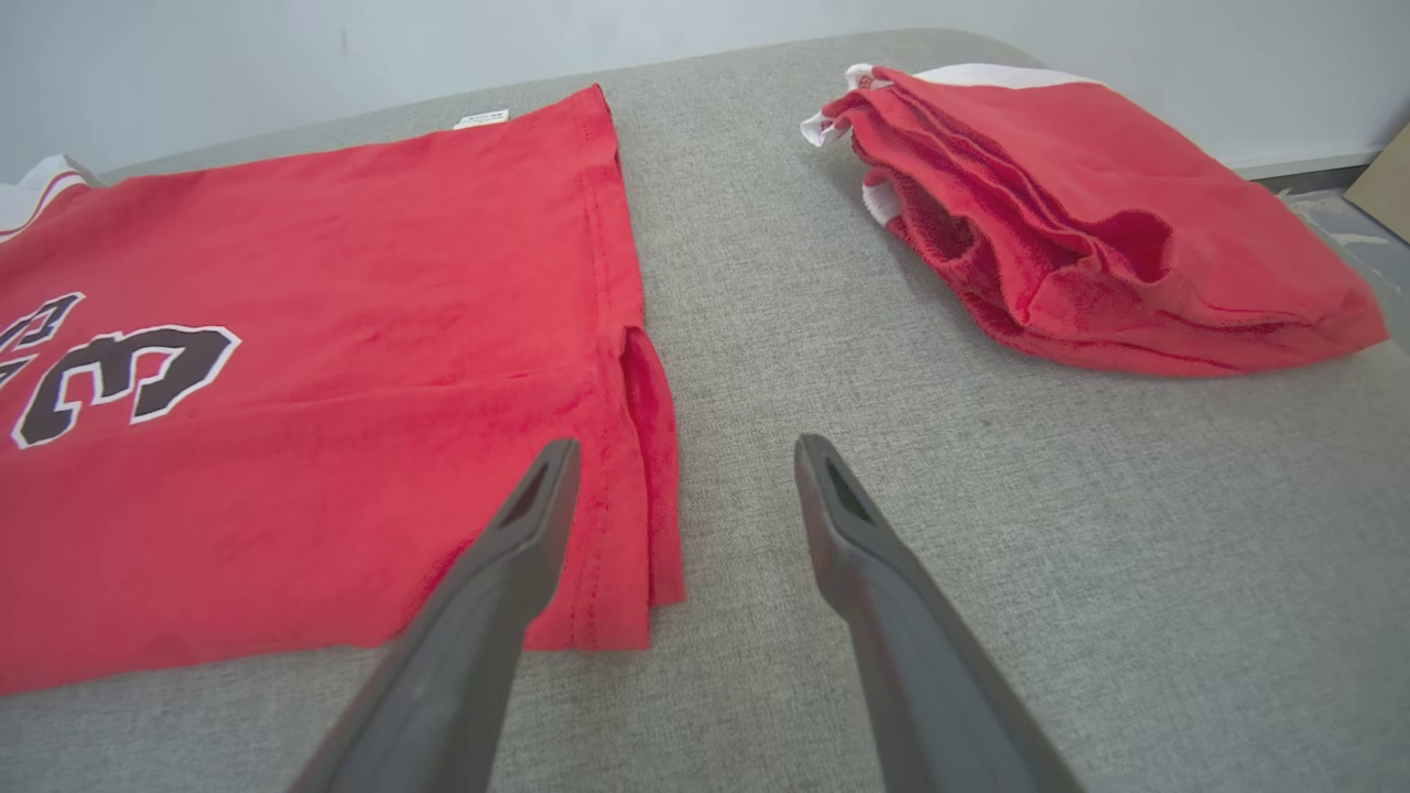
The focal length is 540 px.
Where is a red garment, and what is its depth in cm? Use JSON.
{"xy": [1128, 262], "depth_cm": 13.6}
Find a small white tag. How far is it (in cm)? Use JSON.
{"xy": [497, 117], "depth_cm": 27.9}
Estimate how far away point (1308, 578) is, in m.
0.136
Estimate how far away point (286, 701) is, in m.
0.128
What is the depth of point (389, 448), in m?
0.157
